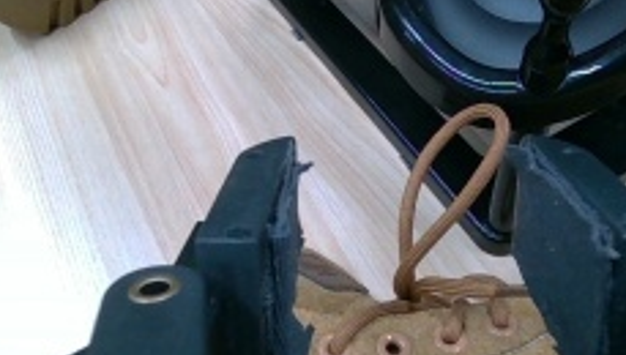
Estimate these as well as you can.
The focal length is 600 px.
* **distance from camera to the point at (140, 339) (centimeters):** 6
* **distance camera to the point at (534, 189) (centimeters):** 9
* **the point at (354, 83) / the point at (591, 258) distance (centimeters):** 28
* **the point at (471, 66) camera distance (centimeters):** 21
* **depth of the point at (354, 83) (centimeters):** 35
